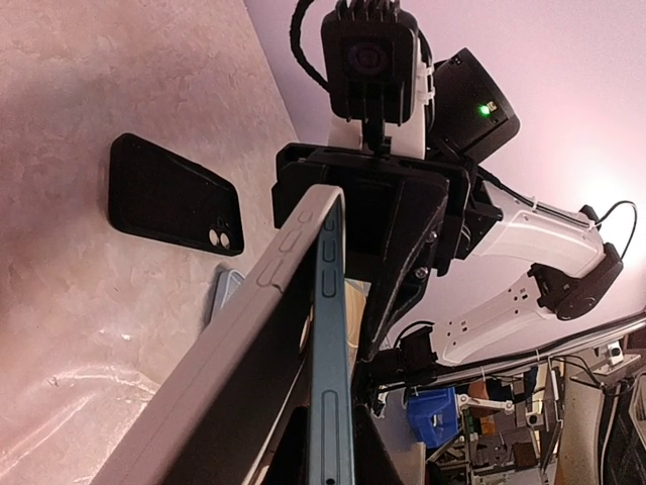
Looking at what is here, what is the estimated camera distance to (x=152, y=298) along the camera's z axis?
227 mm

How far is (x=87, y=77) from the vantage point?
7.96 inches

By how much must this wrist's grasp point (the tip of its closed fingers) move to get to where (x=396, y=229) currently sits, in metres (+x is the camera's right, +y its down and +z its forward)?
(0.027, -0.056, 0.045)

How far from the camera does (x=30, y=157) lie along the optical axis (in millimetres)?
154

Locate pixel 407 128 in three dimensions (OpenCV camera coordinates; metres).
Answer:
(0.041, -0.057, 0.168)

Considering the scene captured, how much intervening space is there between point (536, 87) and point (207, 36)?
57.7 centimetres

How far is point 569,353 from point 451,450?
3.42m

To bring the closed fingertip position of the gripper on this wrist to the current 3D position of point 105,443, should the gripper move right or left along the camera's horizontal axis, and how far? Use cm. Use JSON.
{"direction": "left", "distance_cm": 12.5}

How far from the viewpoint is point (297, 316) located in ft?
0.33

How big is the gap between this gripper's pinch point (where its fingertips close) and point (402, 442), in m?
0.76

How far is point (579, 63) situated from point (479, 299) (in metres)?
0.55

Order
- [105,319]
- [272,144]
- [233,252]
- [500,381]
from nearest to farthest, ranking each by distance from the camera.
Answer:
1. [105,319]
2. [233,252]
3. [272,144]
4. [500,381]

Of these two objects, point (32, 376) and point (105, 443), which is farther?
point (105, 443)

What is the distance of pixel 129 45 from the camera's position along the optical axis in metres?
0.25

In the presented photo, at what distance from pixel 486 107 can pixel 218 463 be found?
0.759ft

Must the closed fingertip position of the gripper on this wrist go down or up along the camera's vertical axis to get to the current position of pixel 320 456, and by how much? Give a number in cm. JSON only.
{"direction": "up", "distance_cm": 1.6}

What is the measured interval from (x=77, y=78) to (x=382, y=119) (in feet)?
0.71

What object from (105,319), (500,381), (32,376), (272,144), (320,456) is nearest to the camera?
(320,456)

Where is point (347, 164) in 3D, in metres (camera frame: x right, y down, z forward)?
(0.011, -0.037, 0.165)

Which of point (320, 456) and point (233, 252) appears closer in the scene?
point (320, 456)

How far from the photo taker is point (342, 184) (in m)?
0.17

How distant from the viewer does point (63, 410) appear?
0.449 ft

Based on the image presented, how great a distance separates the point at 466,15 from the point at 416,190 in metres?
0.60

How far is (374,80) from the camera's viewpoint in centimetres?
12.9

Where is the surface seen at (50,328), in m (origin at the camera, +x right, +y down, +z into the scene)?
(-0.145, 0.046, 0.147)

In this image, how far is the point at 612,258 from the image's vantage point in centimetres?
30.8

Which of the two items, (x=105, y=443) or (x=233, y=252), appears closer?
(x=105, y=443)
